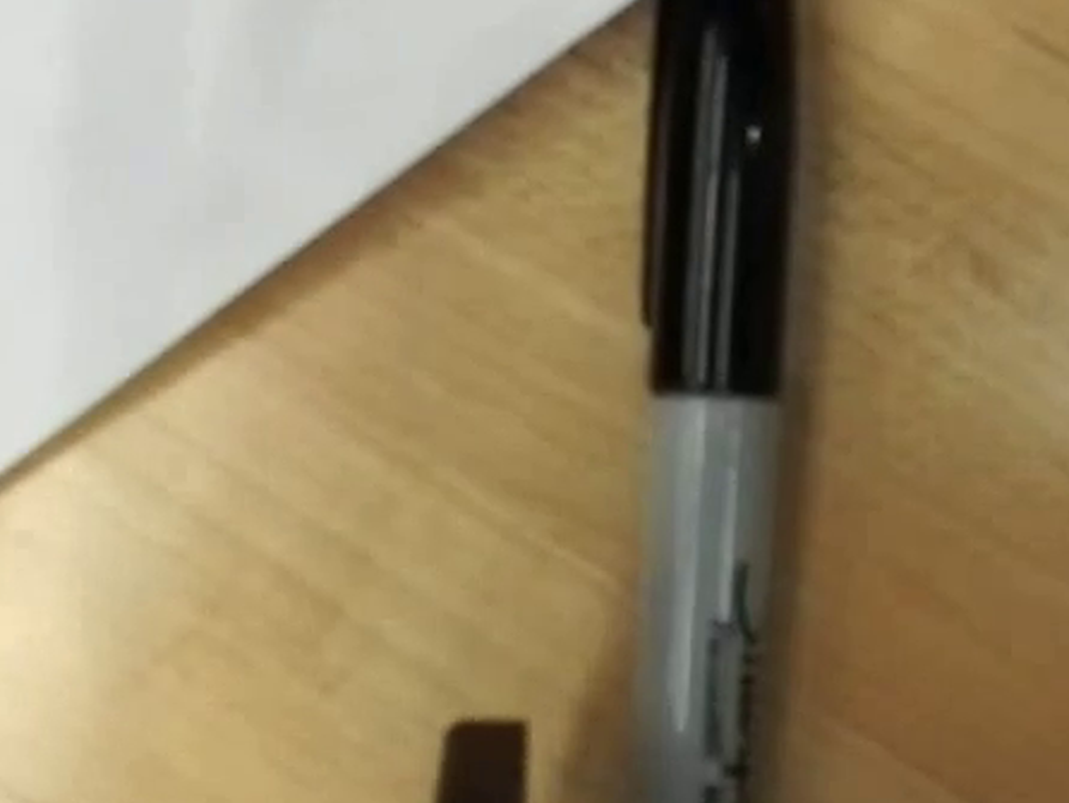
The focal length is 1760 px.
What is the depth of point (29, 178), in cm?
18.3
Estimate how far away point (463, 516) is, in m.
0.181
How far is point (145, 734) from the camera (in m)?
0.188
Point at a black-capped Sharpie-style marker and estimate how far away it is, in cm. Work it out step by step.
Pixel: (710, 581)
Edges: (648, 488), (784, 492)
Size in pixels = √((784 − 648)² + (492 − 488)²) = 136 px
True size ≈ 1.3 cm
Depth = focal length × true size / size in pixels = 1760 × 1.3 / 136 = 16.8 cm
